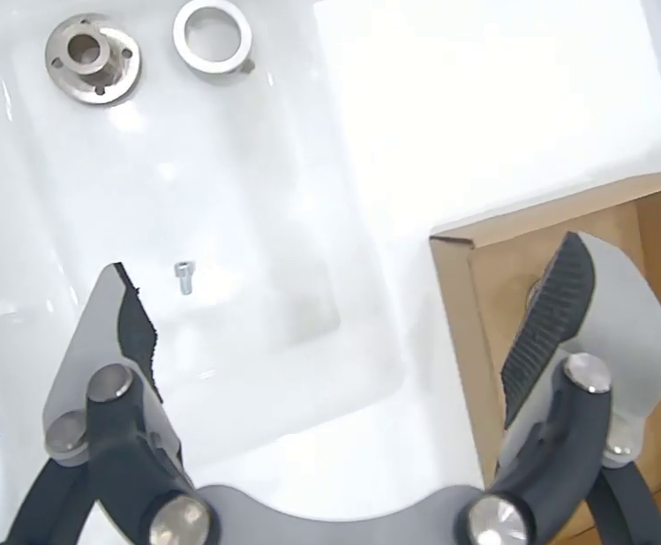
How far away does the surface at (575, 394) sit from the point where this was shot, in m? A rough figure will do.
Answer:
Around 0.07 m.
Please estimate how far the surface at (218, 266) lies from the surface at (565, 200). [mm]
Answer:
It's about 267 mm.
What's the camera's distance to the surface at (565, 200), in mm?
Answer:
I'd say 314 mm.
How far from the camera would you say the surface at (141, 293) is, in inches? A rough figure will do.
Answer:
Depth: 12 in.
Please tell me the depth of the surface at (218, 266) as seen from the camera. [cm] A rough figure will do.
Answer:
It's roughly 30 cm from the lens.
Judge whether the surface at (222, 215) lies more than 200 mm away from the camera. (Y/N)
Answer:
Y
